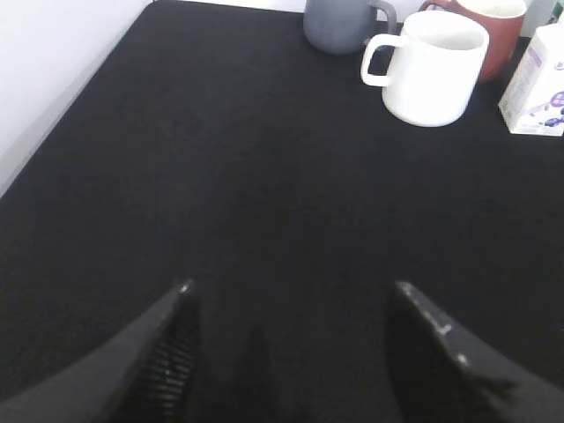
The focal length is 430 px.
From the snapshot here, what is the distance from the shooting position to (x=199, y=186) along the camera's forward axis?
379 mm

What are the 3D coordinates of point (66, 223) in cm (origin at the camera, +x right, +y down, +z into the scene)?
(-17.1, 2.1, 34.6)

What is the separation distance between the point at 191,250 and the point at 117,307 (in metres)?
0.07

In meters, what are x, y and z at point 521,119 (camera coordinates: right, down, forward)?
(0.241, -0.078, 0.441)

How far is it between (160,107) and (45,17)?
0.456ft

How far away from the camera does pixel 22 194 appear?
14.35 inches

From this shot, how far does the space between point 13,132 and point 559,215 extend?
50.7 centimetres

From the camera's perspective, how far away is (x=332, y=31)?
1.687 feet

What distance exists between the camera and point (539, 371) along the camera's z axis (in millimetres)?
285

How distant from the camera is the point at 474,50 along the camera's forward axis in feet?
1.32

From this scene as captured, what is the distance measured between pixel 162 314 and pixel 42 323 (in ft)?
0.81

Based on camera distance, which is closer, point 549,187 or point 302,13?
point 549,187

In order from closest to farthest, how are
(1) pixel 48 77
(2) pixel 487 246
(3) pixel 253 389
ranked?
(3) pixel 253 389 → (2) pixel 487 246 → (1) pixel 48 77

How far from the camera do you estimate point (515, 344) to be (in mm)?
296

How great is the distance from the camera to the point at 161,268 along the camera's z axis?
323mm

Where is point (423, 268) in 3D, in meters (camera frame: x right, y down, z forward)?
(0.108, 0.055, 0.333)

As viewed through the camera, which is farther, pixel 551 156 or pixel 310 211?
pixel 551 156

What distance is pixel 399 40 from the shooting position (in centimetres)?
42.7

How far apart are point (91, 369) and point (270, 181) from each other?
12.51 inches

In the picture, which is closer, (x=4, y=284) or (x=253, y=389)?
(x=253, y=389)

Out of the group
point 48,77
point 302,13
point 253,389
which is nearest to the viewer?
point 253,389

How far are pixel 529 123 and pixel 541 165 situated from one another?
50 mm

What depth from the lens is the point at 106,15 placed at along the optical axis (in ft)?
1.73
